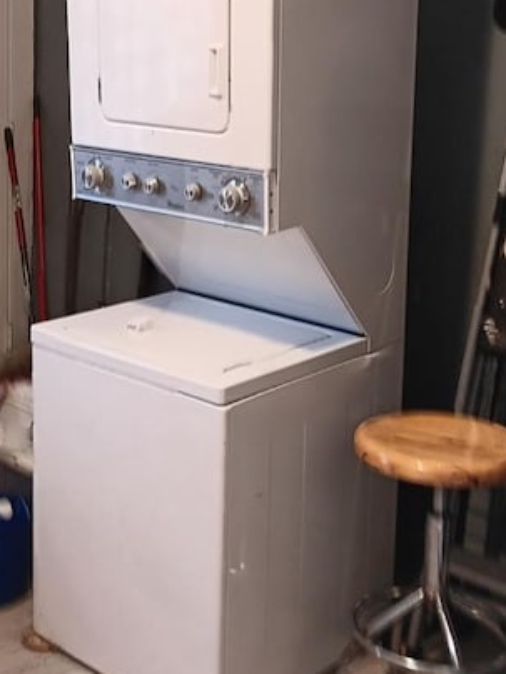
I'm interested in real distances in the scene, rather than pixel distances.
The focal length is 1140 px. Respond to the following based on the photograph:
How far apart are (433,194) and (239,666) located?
1.20 m

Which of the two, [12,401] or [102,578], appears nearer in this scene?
[102,578]

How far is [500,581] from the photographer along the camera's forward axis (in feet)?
8.13

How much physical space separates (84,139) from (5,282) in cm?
160

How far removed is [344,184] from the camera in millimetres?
2314

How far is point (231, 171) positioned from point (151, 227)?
49 centimetres

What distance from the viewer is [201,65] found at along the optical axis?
2.14m

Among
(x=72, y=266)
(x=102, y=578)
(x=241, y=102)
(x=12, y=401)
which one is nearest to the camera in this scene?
(x=241, y=102)

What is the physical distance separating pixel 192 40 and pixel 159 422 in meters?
0.76

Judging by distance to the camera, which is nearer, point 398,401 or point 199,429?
point 199,429

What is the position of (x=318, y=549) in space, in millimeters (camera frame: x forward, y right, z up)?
(2495, 136, -451)

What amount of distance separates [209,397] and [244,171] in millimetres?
436

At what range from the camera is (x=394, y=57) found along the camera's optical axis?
2.36m

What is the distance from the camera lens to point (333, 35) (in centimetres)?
218

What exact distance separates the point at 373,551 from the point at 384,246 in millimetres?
718

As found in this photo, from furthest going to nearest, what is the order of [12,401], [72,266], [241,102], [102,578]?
[72,266] > [12,401] > [102,578] > [241,102]

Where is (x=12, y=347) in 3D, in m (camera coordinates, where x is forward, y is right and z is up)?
(4.02, -0.86, -0.04)

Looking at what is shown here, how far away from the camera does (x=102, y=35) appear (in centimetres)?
229

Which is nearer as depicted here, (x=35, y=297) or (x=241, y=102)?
(x=241, y=102)

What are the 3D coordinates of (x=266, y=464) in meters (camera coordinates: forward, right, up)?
(2.30, 0.02, -0.25)

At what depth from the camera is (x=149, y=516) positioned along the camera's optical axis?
2.35 metres

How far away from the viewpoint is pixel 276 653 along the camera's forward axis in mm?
2454

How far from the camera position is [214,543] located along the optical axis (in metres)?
2.25
